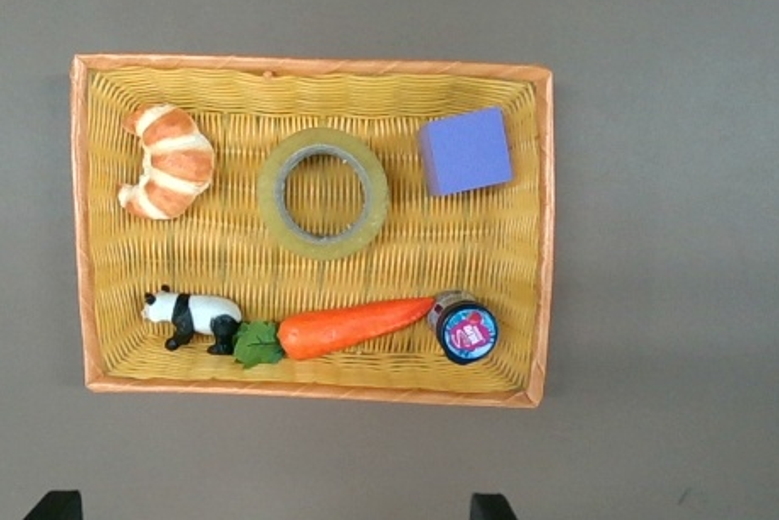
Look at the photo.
If the basket located at <484, 242> were used as a stand-in for the size of the tape located at <302, 145>, would that overestimate or underestimate the size of the tape located at <302, 145>?
Overestimate.
Suppose a drawer is sized exactly for the tape located at <302, 145>. Could the basket located at <484, 242> go in it?
No.
